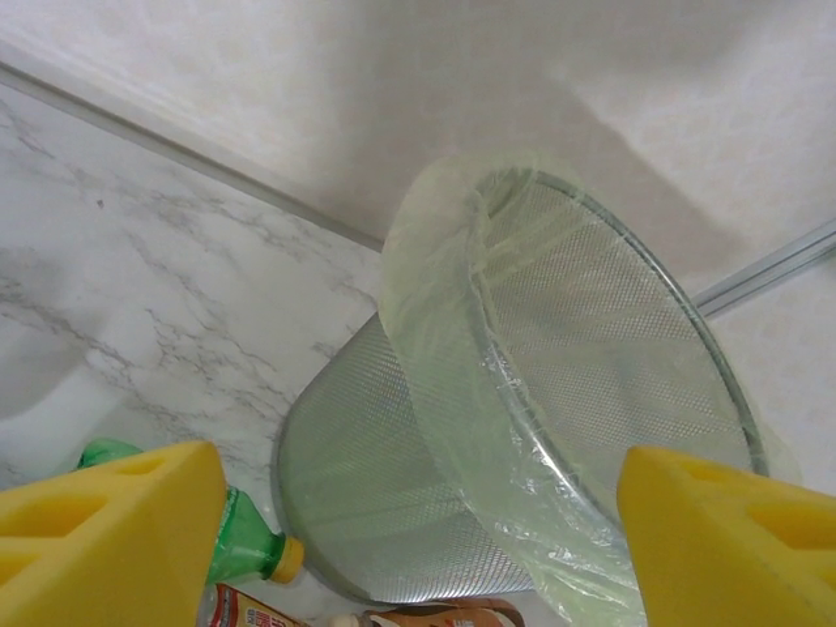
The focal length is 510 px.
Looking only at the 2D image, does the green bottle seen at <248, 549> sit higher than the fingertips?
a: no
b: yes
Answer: a: no
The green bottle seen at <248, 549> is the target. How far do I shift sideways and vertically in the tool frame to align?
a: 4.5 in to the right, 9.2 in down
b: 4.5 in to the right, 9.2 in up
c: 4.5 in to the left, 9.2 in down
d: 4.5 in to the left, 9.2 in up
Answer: c: 4.5 in to the left, 9.2 in down
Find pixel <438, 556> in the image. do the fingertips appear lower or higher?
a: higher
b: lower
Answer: a: higher
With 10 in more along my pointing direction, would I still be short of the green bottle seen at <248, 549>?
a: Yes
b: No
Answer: b: No
